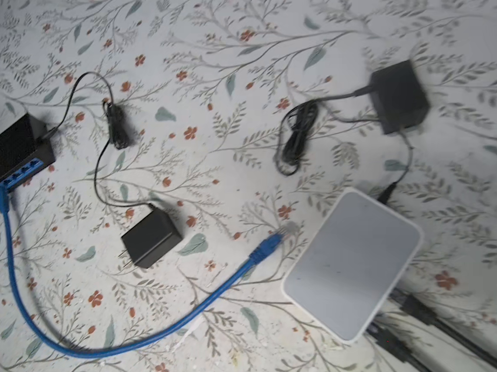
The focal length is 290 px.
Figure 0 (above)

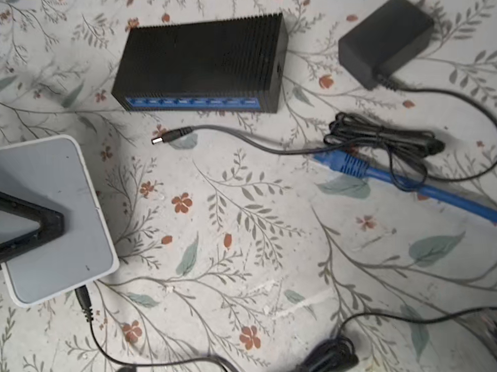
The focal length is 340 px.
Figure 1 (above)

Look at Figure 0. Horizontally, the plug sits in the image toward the left.
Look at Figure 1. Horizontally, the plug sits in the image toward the right.
